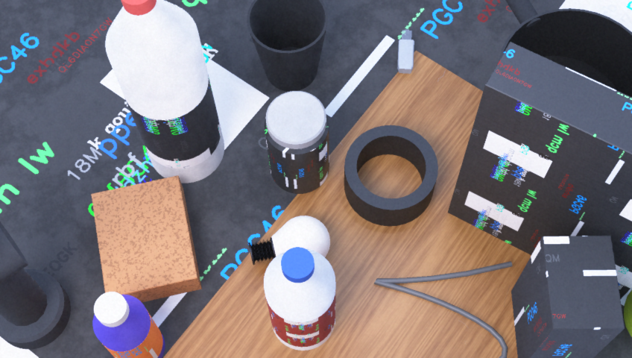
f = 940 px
**Question:** How far off is the bulb seen at (292,237) from the box seen at (146,240)?
A: 8 cm B: 16 cm
**Answer:** B

**Question:** Which is at less depth: the plug seen at (405,53) or the surface at (285,305)?
A: the plug seen at (405,53) B: the surface at (285,305)
**Answer:** B

**Question:** So how far away from us is the bottle seen at (301,297) in this picture?
A: 121 cm B: 86 cm
**Answer:** B

**Question:** the depth at the surface at (106,315)?
A: 86 cm B: 125 cm
**Answer:** A

**Question:** What distance separates the bottle seen at (301,297) from the plug seen at (405,53)?
A: 20 cm B: 39 cm
**Answer:** B

**Question:** Tell me how far into the scene the bulb seen at (292,237) sits, measured from the camera.
A: 99 cm B: 69 cm
**Answer:** A

**Question:** At what distance from the camera does the box seen at (146,240) appear?
A: 327 cm B: 101 cm C: 221 cm D: 149 cm
**Answer:** B

**Question:** What is the distance between the camera and the surface at (395,6)?
A: 204 cm B: 117 cm
**Answer:** B

